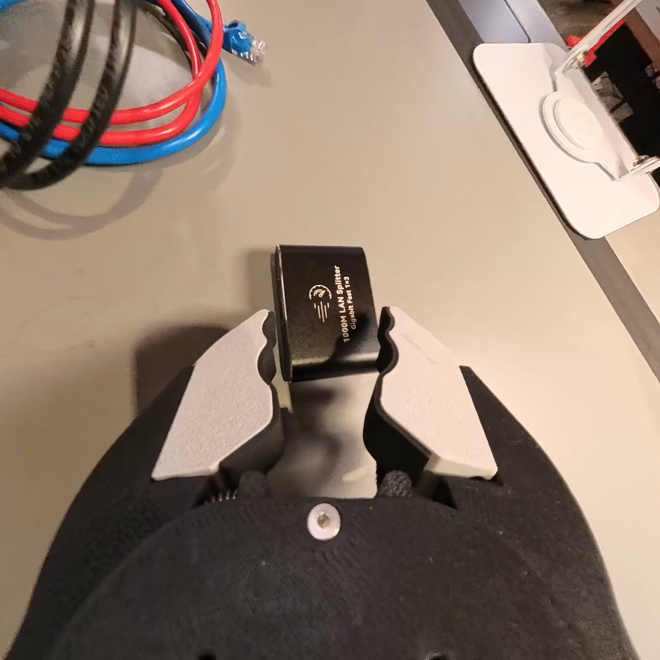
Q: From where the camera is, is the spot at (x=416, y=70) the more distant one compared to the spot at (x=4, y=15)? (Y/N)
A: Y.
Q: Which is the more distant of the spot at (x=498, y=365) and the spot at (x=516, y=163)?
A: The spot at (x=516, y=163).
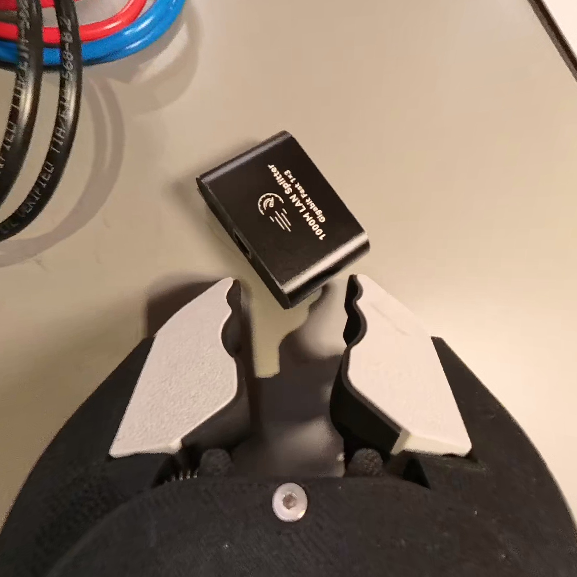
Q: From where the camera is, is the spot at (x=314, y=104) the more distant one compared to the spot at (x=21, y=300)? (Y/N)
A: Y.
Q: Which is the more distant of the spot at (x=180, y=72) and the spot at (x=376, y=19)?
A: The spot at (x=376, y=19).
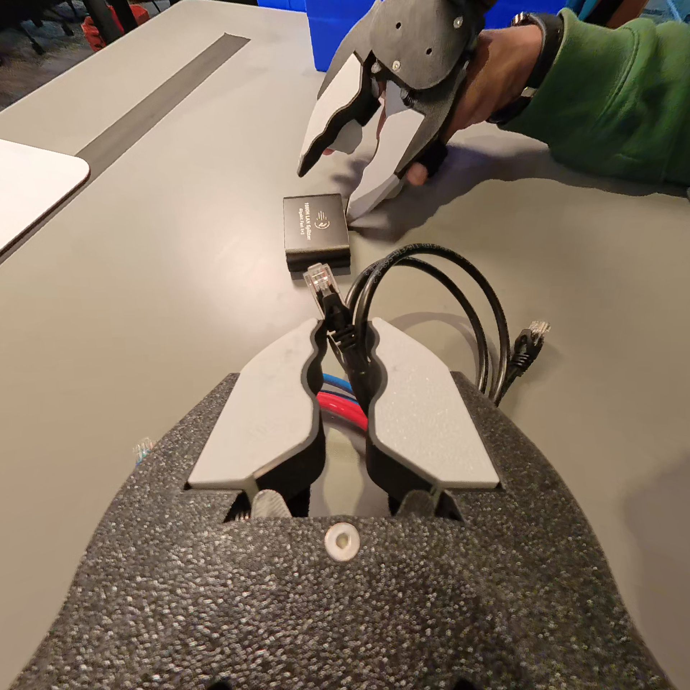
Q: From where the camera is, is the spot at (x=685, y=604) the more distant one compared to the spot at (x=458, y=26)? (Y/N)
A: N.
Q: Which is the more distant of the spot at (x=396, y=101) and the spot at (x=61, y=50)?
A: The spot at (x=61, y=50).
